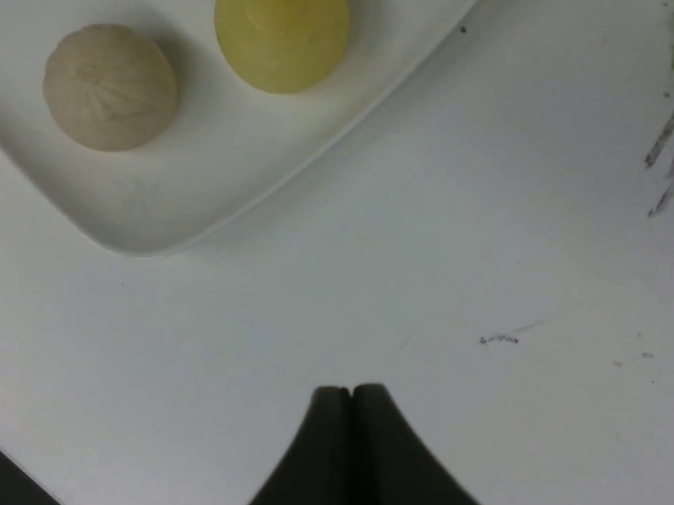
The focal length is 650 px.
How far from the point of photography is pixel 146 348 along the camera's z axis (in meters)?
0.275

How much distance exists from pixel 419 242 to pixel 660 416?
11.9 cm

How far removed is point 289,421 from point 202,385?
0.131 feet

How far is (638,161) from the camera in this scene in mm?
276

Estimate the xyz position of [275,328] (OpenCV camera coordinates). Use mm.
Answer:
(-26, 32, 275)

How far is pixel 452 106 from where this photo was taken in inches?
10.95

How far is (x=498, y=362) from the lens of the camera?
27.3cm

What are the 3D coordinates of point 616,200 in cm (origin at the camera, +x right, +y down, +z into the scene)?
(11.4, -2.1, 27.5)

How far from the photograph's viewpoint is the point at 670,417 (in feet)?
0.889

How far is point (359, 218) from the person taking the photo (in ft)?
0.907

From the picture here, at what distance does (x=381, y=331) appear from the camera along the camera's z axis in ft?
0.900

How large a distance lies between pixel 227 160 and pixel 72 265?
0.080 metres

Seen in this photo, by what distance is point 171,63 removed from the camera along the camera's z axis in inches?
11.00

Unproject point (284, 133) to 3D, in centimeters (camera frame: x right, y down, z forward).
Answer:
(-2.2, -5.1, 27.9)

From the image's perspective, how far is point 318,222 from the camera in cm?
27.7

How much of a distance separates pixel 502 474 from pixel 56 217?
0.216 metres

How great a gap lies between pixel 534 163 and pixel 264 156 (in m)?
0.112

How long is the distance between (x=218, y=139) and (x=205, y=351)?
91 millimetres
